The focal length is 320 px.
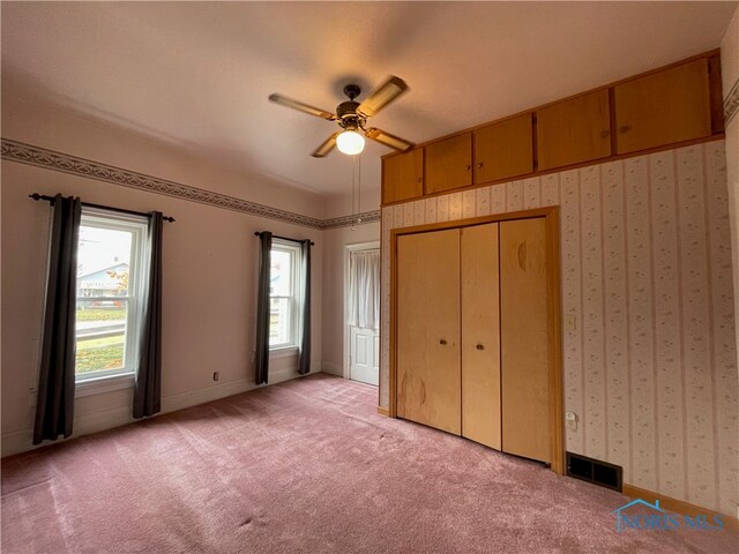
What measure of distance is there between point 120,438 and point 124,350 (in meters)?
0.83

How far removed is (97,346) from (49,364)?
0.45m

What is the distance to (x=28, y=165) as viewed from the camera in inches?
103

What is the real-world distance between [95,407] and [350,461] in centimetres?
244

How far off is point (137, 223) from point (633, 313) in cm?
436

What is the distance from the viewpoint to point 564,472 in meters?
2.33

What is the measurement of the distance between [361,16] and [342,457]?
301cm

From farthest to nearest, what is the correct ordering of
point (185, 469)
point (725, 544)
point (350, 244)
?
point (350, 244) → point (185, 469) → point (725, 544)

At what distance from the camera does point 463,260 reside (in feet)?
9.55

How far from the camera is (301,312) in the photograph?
15.6 ft

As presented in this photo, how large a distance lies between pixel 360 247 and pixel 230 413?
275cm

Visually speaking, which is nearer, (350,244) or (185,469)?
(185,469)

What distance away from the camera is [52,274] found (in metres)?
2.60

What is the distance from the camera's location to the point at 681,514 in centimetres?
194

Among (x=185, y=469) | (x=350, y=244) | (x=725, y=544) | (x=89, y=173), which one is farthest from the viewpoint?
(x=350, y=244)

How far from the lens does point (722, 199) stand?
190 centimetres

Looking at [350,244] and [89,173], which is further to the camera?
[350,244]

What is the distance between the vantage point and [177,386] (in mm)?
3479

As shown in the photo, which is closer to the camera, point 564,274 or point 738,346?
point 738,346

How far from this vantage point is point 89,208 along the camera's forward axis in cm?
288

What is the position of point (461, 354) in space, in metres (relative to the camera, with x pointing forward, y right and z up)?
(2.90, 0.84, -0.72)

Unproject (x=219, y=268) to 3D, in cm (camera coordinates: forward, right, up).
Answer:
(390, -184, 11)

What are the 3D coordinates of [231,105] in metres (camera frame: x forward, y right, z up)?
(2.63, -1.15, 1.43)
